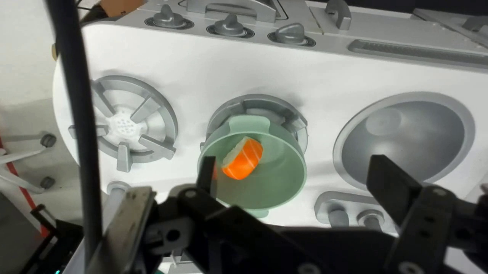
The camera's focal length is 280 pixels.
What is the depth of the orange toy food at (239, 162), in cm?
32.3
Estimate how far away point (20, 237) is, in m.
1.942
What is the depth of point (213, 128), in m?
0.354
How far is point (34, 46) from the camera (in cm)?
123.3
